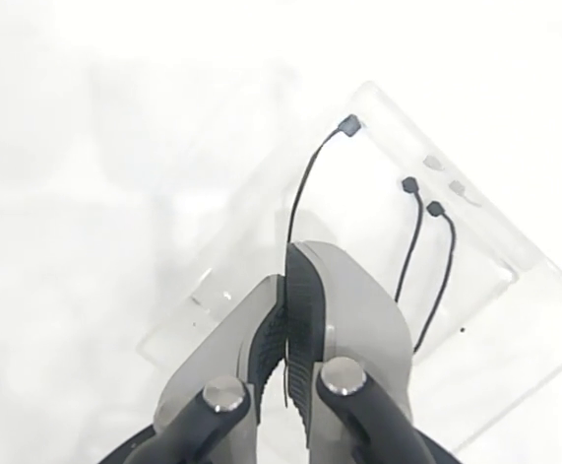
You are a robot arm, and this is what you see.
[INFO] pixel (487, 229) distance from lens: 151 mm
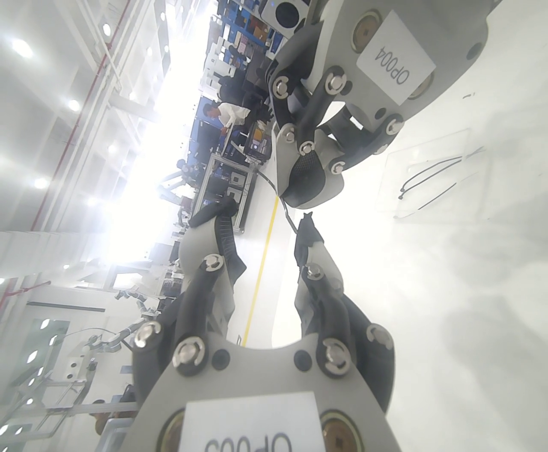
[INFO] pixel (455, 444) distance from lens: 177 mm
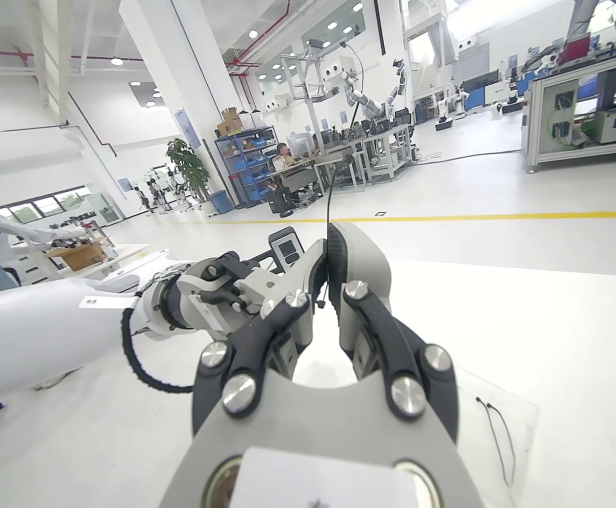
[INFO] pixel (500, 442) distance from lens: 254 mm
